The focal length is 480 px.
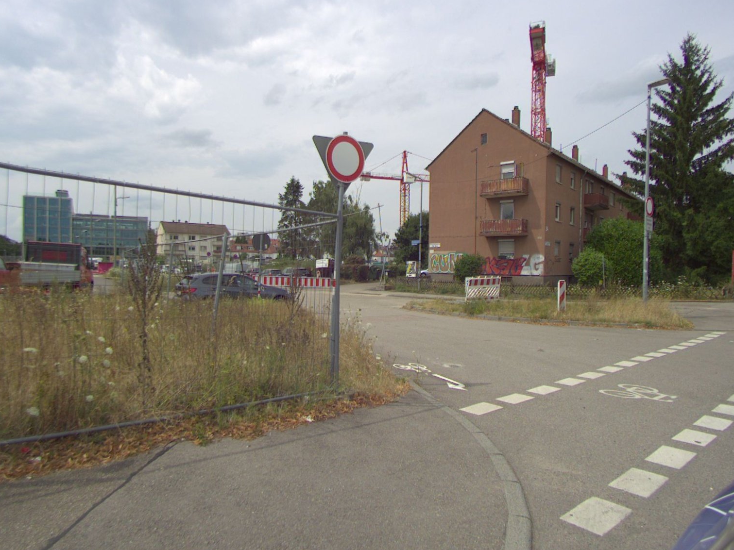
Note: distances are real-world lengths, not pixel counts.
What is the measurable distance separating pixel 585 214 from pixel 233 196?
4156cm

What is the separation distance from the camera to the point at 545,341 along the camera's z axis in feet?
35.4

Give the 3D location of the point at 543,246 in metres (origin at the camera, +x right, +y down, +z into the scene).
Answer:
(12.21, -1.90, 34.43)

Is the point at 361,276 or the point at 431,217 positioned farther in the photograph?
the point at 361,276

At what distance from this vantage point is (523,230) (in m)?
34.4

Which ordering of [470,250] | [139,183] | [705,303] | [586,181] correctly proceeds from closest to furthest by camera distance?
1. [139,183]
2. [705,303]
3. [470,250]
4. [586,181]

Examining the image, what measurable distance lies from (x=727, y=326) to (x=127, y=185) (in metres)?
15.8

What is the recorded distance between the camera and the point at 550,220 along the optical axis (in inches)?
1361

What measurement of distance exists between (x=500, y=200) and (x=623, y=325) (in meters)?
23.4

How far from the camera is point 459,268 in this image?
32.7m

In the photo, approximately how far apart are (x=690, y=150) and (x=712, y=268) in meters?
8.48

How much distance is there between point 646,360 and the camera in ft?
28.3

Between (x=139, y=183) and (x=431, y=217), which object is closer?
(x=139, y=183)

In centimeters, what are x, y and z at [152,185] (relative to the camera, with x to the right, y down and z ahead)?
(-167, -67, 364)

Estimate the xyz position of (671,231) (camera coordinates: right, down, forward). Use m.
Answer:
(23.16, -3.18, 38.46)

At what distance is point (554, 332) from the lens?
12.6m

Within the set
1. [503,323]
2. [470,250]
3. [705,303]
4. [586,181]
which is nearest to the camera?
[503,323]

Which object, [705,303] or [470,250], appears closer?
[705,303]

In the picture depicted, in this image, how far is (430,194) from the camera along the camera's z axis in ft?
131

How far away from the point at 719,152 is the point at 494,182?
17.1m

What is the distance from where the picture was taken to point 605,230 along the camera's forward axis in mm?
35668

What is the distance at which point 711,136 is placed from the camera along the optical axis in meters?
37.1

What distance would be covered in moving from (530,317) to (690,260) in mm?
28900
